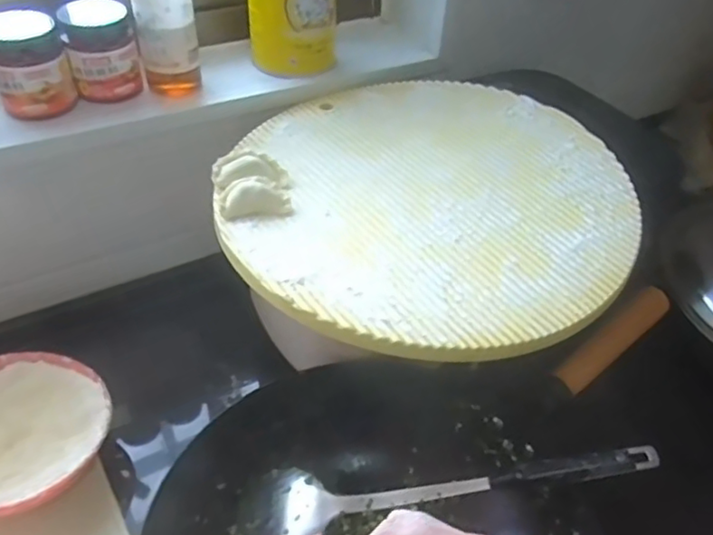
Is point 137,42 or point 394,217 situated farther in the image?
point 137,42

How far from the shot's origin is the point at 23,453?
1.984 ft

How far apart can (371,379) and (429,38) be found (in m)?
0.443

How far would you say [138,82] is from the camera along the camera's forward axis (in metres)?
0.685

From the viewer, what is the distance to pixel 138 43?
678 mm

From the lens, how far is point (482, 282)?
0.533m

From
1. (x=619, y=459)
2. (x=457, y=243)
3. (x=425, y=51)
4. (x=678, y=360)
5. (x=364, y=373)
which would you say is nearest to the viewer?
(x=619, y=459)

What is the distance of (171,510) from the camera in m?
0.501

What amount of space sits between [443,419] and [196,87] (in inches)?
17.78

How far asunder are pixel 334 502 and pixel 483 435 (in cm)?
15.5

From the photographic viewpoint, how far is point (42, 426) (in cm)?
62.1

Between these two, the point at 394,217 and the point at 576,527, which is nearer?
the point at 576,527

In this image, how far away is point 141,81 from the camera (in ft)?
2.264

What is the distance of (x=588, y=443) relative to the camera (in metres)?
1.034

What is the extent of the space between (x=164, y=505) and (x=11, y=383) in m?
0.242

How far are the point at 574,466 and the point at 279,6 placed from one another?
0.545 metres

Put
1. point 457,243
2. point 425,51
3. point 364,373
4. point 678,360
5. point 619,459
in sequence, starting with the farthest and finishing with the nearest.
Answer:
point 678,360 → point 425,51 → point 364,373 → point 457,243 → point 619,459

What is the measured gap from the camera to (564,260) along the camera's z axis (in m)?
0.553

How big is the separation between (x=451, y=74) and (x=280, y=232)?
0.375 meters

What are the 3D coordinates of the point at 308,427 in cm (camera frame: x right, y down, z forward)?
(-4.4, 15.2, 61.0)

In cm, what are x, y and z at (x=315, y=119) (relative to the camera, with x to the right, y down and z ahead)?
(-4.4, -16.1, 70.3)

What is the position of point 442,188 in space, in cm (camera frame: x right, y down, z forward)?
(8.4, -7.7, 62.3)

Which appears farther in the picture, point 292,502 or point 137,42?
point 137,42
